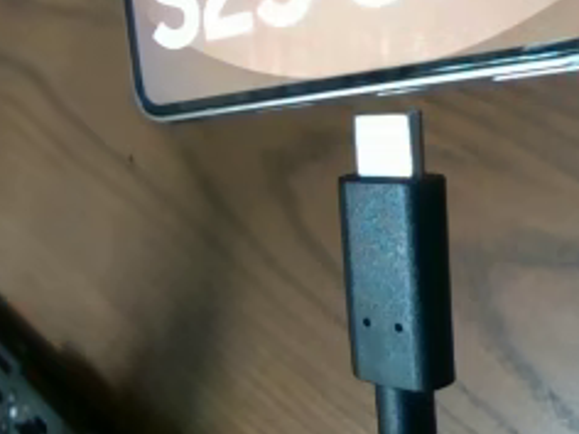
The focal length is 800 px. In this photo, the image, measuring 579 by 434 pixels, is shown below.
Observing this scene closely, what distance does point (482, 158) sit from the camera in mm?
285

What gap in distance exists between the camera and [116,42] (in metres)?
0.46

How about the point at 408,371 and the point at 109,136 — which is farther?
the point at 109,136

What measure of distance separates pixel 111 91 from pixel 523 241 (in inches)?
10.64

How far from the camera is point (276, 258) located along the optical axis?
357 mm

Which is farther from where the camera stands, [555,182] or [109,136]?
[109,136]

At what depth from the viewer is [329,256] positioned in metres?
0.33

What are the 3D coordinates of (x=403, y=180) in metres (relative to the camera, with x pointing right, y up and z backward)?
(0.013, 0.004, -0.087)

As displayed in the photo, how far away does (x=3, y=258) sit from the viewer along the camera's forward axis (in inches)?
21.17

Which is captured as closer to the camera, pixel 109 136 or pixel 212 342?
pixel 212 342

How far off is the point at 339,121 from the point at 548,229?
107mm

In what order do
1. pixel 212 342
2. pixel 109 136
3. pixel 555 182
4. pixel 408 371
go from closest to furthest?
1. pixel 408 371
2. pixel 555 182
3. pixel 212 342
4. pixel 109 136

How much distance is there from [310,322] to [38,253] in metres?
0.23

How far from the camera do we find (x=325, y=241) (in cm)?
33.7

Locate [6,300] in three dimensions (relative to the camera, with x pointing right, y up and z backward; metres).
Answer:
(-0.178, -0.054, -0.535)

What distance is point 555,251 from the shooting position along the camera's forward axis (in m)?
0.26

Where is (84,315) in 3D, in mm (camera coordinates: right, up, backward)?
(-113, -56, -466)

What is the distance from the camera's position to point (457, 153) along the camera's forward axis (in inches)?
11.52

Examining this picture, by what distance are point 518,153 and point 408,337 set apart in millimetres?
201

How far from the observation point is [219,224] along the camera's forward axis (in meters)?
0.39

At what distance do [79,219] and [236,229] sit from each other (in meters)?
0.14

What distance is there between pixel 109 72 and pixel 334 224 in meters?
0.19

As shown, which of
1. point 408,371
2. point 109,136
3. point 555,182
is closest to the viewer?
point 408,371
